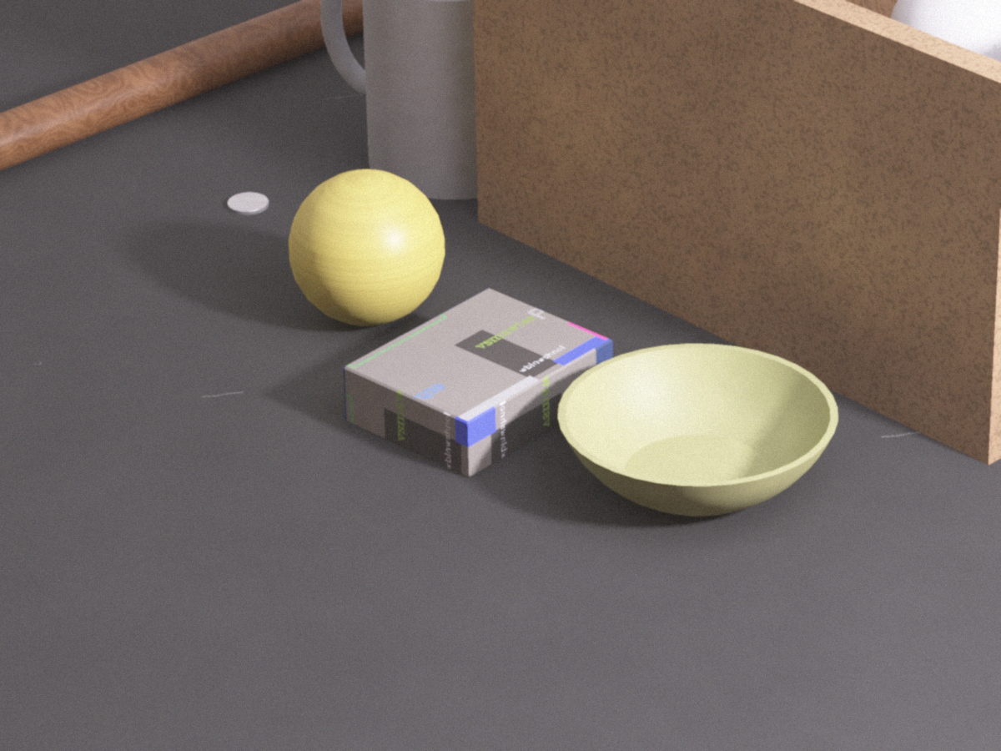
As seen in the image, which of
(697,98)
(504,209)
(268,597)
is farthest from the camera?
(504,209)

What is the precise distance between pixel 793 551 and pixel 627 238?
22.1cm

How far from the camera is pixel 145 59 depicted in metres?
1.94

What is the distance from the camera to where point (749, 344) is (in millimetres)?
1734

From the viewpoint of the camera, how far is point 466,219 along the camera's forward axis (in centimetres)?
184.4

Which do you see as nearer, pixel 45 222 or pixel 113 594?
pixel 113 594

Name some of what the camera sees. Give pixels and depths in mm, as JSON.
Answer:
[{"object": "box", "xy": [471, 380], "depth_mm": 1665}, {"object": "bowl", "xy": [697, 425], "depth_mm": 1670}]

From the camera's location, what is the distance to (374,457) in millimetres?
1665

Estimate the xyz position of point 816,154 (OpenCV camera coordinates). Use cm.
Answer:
(12.8, -9.0, 166.0)

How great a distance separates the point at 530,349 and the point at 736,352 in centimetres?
8.5

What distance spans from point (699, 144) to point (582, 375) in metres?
0.12

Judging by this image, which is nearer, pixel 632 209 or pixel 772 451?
pixel 772 451

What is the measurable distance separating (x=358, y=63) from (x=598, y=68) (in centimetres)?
20.4

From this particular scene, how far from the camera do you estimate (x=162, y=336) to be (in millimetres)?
1756

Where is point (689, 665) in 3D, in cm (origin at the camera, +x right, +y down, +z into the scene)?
(7.1, 10.8, 153.1)

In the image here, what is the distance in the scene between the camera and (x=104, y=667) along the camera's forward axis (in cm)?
153.7

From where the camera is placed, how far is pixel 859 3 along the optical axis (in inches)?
74.05

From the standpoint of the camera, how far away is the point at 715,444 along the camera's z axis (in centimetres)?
166.2
